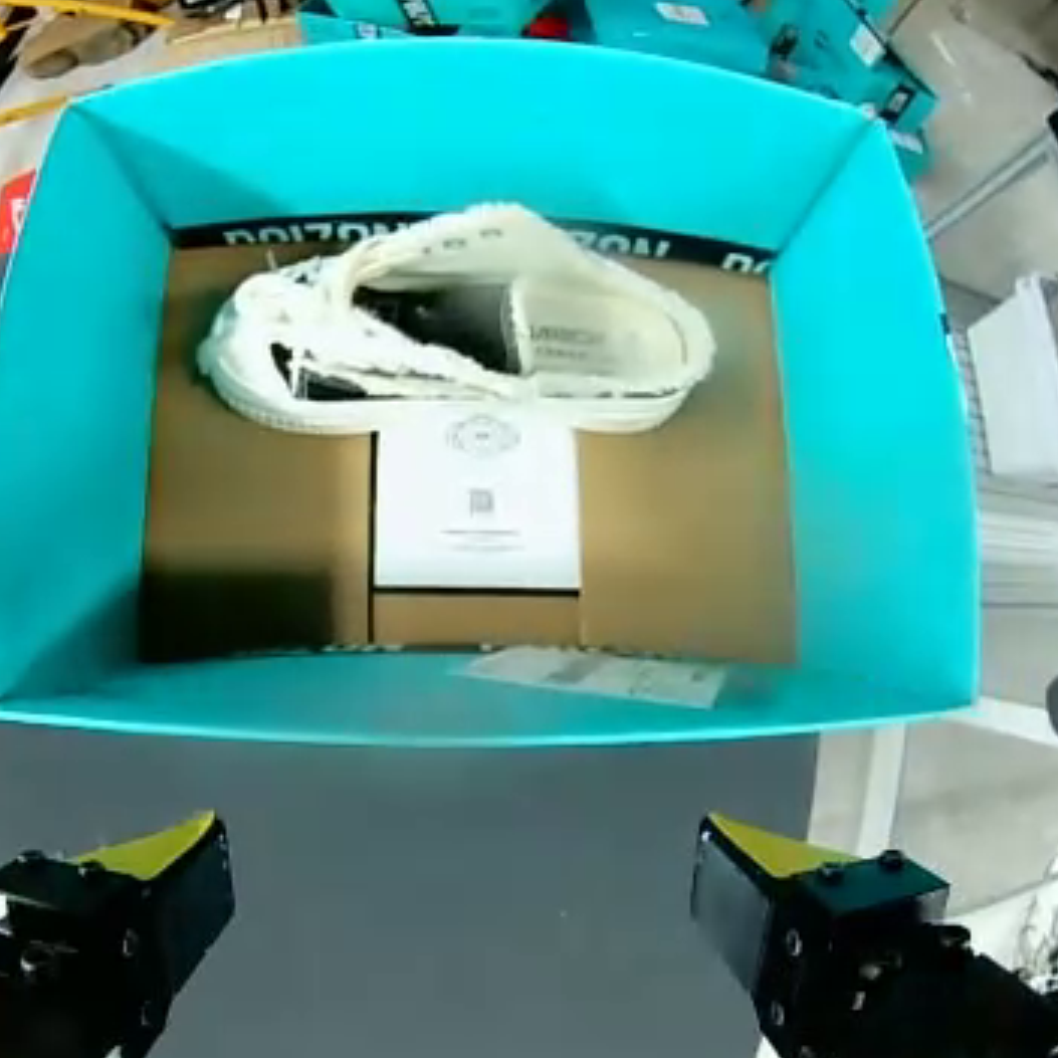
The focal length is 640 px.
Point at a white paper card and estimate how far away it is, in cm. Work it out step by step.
Position in the image: (474, 486)
Edge pixels: (375, 500), (577, 500)
Apparent span = 577 - 375 = 202 px
Actual span ≈ 11.1 cm
Distance = focal length · actual span / apparent span = 640 · 11.1 / 202 = 35.2 cm
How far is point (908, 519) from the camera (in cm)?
23.9
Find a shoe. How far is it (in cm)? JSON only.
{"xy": [480, 305], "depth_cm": 29.6}
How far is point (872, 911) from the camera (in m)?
0.066
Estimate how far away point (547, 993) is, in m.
0.352
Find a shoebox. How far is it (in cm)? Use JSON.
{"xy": [173, 583], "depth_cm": 33.9}
